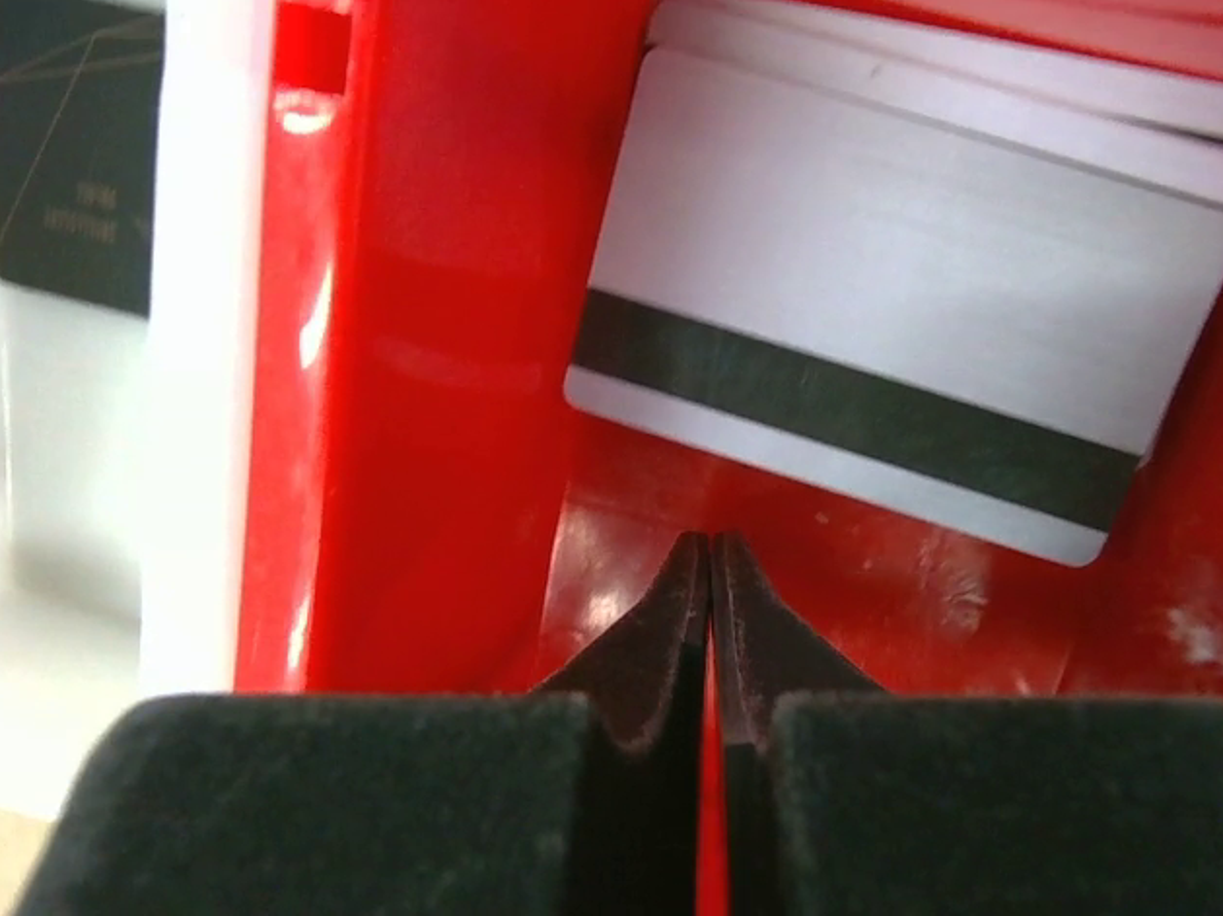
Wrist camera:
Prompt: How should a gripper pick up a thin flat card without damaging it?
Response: Gently, by its edges

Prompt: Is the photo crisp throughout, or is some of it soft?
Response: Some of it is blurry

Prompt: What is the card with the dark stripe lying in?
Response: A red container

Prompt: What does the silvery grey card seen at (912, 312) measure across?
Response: ~0.056 metres

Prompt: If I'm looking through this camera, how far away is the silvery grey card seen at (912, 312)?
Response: ~0.127 metres

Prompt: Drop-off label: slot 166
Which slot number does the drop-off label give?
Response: The label gives slot 166.

